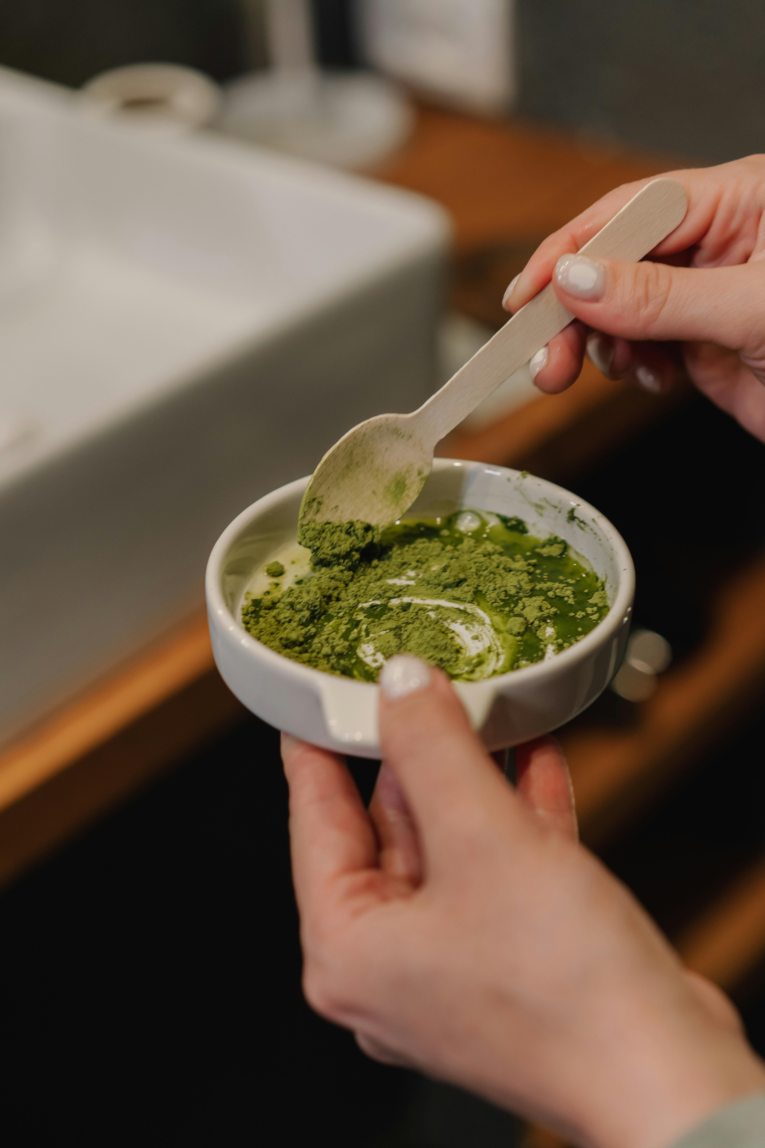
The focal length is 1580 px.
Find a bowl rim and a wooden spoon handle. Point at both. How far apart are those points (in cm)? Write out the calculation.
Bowl rim: at (494, 682), depth ~ 33.9 cm
Wooden spoon handle: at (548, 309), depth ~ 39.4 cm
Gap in the image plane ~ 9.1 cm
Depth gap = 39.4 - 33.9 = 5.5 cm
Distance = sqrt(gap in the image plane**2 + depth gap**2) = sqrt(9.1**2 + 5.5**2) = 10.6 cm
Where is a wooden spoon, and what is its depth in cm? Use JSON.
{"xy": [411, 437], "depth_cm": 38.6}
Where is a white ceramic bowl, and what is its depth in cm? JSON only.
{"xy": [485, 699], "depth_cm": 33.9}
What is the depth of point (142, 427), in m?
0.50
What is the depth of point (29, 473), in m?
0.48
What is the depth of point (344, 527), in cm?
38.4
